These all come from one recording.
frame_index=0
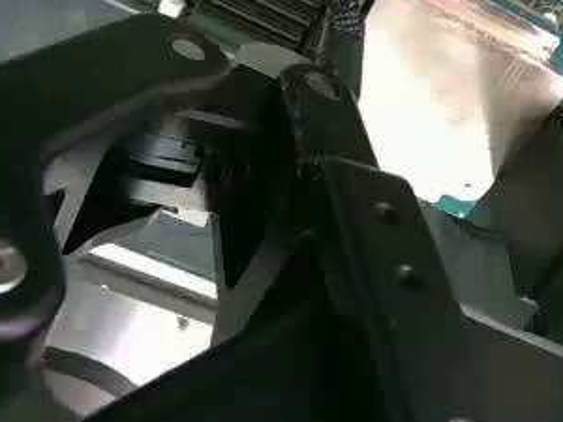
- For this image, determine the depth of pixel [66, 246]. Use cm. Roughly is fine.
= 10
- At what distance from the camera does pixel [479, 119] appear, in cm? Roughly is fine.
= 15
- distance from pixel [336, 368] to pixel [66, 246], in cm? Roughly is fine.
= 4
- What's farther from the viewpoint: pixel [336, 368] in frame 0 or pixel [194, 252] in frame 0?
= pixel [194, 252] in frame 0
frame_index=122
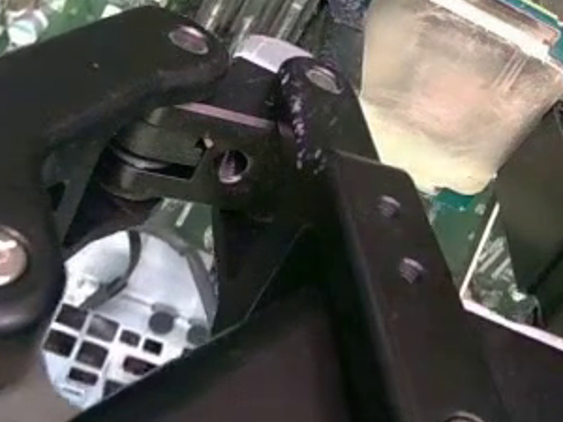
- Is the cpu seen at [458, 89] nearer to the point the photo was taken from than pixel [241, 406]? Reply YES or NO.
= NO.
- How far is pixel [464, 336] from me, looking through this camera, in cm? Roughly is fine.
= 7
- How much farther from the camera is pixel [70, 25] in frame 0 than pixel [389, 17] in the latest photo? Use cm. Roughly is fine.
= 19
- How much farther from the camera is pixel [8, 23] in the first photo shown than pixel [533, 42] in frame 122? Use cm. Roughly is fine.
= 17
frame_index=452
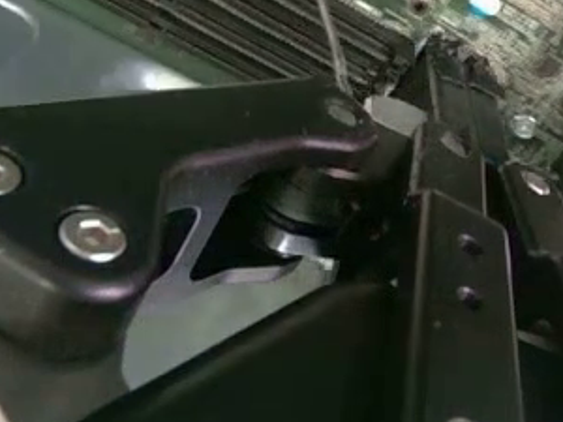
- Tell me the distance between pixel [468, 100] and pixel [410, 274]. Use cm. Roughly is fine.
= 6
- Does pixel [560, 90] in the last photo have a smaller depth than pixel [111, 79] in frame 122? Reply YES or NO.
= NO.
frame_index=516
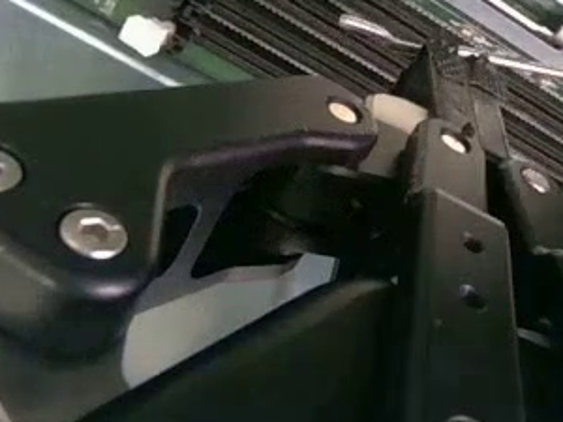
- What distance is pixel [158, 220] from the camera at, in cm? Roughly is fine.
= 8
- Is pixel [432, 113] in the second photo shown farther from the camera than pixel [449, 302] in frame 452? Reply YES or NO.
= YES.
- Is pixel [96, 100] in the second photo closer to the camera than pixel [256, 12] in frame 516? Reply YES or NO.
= YES.
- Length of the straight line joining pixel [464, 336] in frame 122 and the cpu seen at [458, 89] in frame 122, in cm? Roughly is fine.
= 8
